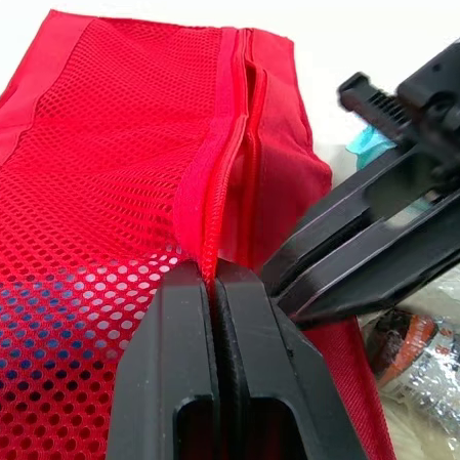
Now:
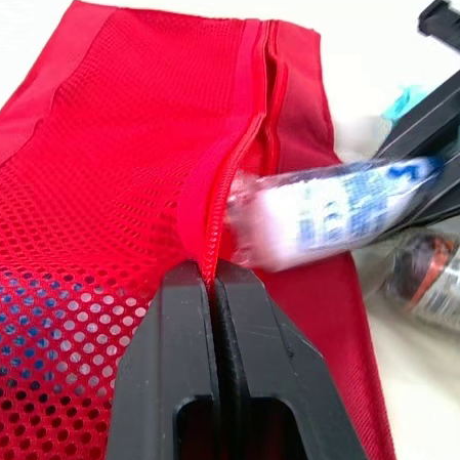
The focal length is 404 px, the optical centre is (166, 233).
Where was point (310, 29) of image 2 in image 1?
[284, 37]
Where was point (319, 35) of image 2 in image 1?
[292, 43]
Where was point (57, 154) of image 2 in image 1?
[43, 167]
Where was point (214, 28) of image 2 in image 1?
[192, 36]
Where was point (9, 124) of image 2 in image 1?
out of view
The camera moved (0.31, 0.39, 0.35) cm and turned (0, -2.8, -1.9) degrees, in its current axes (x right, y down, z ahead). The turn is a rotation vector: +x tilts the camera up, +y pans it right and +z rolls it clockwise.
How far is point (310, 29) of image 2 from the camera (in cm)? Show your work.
In image 1: (284, 37)
Lens distortion: small
Without the rotation = (284, 37) rotated by (0, 2.8, 1.9) degrees = (312, 38)
Parallax in y = 38 - 29 = 9 px, too small to triangulate
Depth ≈ 27.3 cm
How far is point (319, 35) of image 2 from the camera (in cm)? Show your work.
In image 1: (292, 43)
Lens distortion: small
Without the rotation = (292, 43) rotated by (0, 2.8, 1.9) degrees = (320, 44)
Parallax in y = 44 - 35 = 9 px, too small to triangulate
Depth ≈ 27.0 cm
